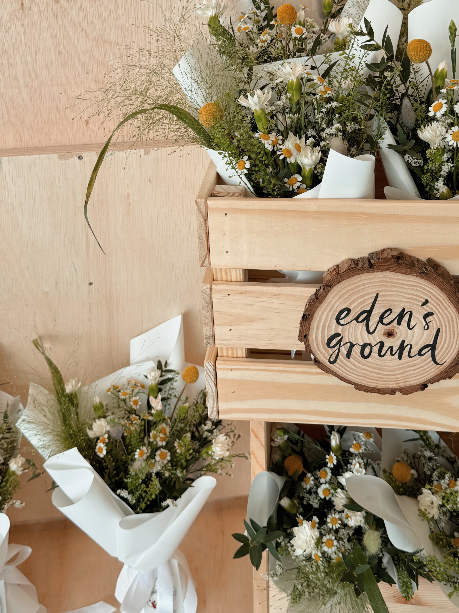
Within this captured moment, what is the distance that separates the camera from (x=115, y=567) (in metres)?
1.26

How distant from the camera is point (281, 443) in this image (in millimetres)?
1006

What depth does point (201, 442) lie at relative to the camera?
1.10 m

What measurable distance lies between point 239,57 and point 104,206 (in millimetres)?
407

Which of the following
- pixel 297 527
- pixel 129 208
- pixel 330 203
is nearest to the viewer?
pixel 330 203

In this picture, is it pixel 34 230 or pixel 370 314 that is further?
pixel 34 230

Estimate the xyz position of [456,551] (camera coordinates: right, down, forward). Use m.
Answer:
(0.32, 0.35, 0.87)

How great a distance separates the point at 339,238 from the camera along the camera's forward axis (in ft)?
2.25

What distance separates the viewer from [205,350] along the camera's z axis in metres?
1.20

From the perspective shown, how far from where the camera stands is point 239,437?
1215 millimetres

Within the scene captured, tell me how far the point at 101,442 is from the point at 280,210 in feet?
1.79

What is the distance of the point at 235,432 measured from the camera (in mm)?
1186

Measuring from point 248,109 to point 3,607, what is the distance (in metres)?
0.95

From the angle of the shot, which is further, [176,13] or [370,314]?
[176,13]

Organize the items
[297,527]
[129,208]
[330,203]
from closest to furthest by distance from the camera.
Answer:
[330,203], [297,527], [129,208]

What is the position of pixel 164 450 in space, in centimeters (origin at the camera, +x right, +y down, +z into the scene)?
(-11, 24, 103)

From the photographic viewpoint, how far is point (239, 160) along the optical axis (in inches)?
26.9

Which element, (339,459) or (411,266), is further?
(339,459)

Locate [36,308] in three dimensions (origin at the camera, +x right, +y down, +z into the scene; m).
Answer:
(-0.36, 0.00, 1.14)

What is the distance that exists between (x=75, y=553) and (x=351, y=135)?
1.04m

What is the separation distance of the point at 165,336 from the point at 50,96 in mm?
462

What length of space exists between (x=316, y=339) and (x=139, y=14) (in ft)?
1.94

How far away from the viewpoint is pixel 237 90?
736 mm
